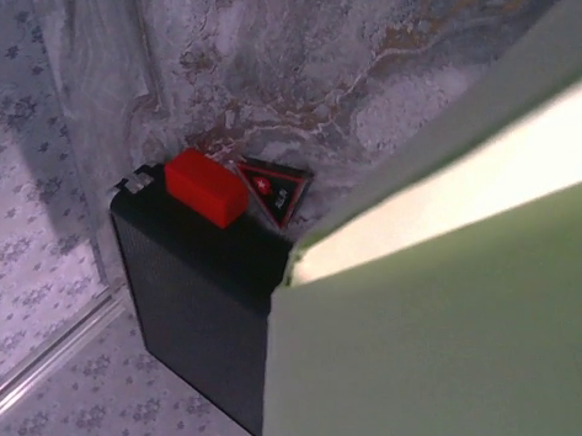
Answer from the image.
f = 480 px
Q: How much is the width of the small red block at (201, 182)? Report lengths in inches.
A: 1.5
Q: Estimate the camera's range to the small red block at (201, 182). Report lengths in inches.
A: 14.2
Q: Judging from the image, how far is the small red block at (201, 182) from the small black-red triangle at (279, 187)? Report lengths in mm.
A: 66
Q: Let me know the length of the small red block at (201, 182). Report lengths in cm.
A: 6.7
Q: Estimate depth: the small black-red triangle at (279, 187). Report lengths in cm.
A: 33.2
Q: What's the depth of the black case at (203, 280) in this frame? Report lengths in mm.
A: 368
